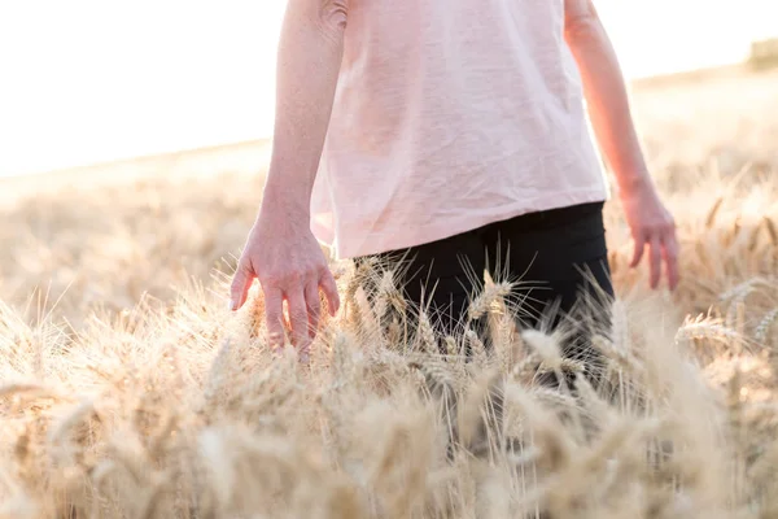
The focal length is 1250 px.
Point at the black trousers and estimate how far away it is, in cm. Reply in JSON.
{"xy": [524, 260], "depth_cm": 171.6}
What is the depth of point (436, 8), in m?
1.59
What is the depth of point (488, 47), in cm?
161.7
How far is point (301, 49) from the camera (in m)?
1.53
